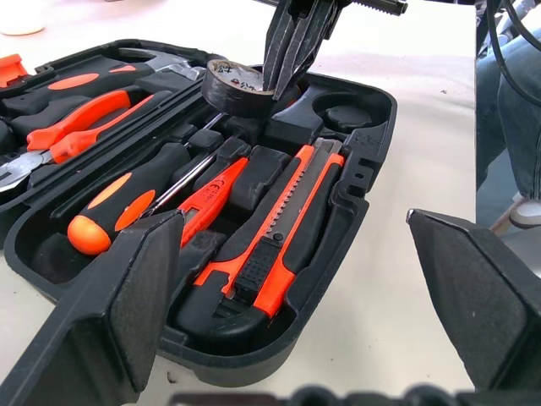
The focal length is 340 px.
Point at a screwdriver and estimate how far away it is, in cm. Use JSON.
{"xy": [127, 198], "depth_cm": 17.4}
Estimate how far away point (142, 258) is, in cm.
7.1
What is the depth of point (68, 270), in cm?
15.4
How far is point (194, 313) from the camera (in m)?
0.131
